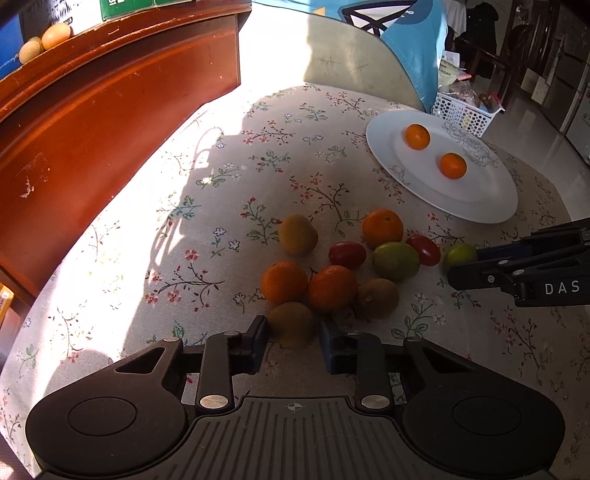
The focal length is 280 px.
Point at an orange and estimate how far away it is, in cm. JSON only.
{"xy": [332, 289], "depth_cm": 16.2}
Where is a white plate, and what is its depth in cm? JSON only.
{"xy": [484, 195], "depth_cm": 25.5}
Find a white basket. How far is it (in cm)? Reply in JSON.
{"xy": [472, 119], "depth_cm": 96.8}
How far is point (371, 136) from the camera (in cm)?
28.1
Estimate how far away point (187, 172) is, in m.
0.261
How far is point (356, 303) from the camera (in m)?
0.172
